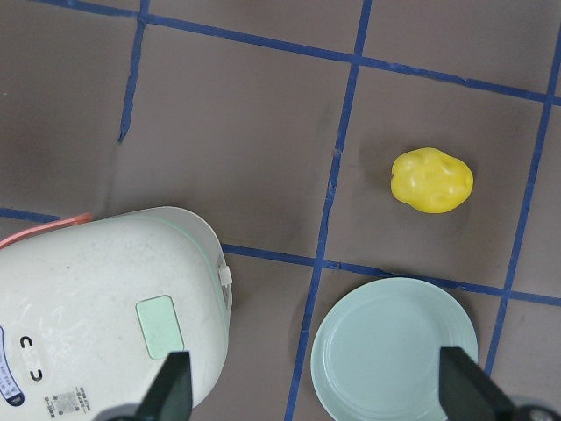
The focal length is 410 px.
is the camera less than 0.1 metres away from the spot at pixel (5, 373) no
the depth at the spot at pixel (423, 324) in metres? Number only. 0.492
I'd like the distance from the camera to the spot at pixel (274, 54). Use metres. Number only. 0.461
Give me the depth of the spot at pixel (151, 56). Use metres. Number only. 0.453
